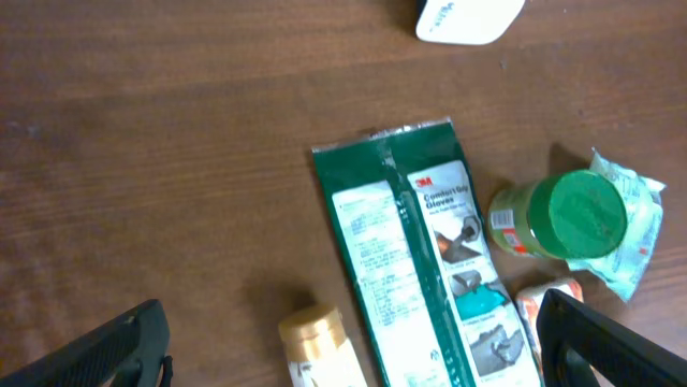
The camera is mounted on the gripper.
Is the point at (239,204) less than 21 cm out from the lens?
no
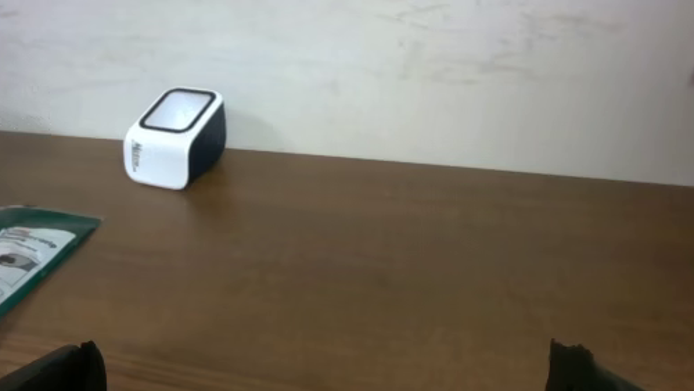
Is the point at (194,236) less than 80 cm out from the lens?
yes
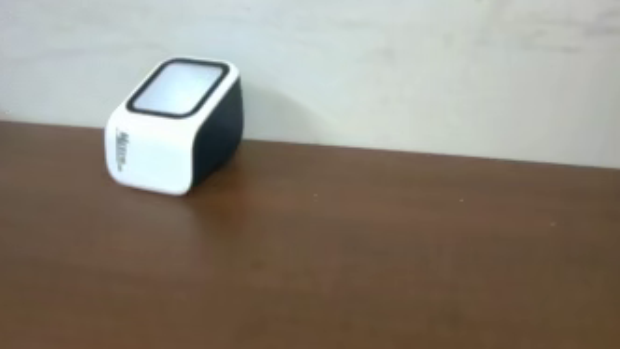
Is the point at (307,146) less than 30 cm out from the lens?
no
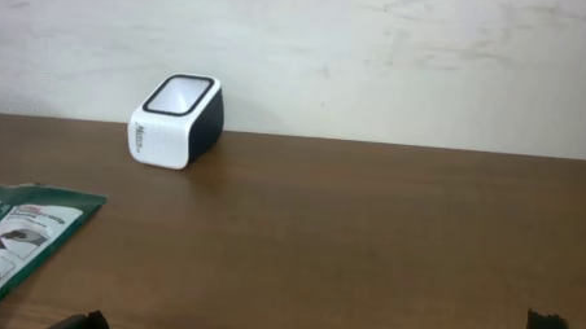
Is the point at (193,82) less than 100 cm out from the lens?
yes
